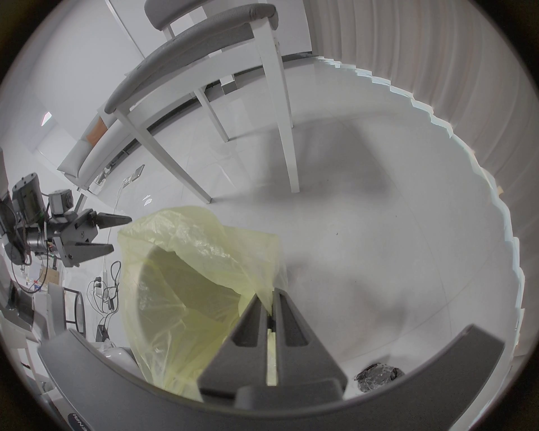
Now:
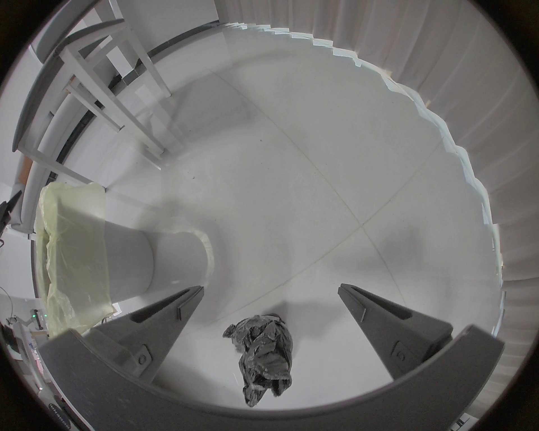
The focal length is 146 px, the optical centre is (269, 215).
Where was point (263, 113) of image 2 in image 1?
[395, 186]
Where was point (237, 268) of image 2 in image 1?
[365, 325]
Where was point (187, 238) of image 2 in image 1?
[325, 291]
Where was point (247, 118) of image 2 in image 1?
[383, 187]
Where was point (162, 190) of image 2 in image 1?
[299, 233]
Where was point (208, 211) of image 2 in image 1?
[350, 271]
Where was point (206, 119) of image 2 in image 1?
[344, 173]
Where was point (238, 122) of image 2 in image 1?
[376, 189]
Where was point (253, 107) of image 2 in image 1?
[386, 176]
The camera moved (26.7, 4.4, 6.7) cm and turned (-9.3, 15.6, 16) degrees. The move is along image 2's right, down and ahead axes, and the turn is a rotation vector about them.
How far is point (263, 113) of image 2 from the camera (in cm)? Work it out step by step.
Match in image 1: (395, 186)
Lens distortion: too large to triangulate
Estimated depth ≈ 37.2 cm
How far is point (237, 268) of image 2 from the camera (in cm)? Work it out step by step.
Match in image 1: (365, 325)
Lens distortion: too large to triangulate
Estimated depth ≈ 28.0 cm
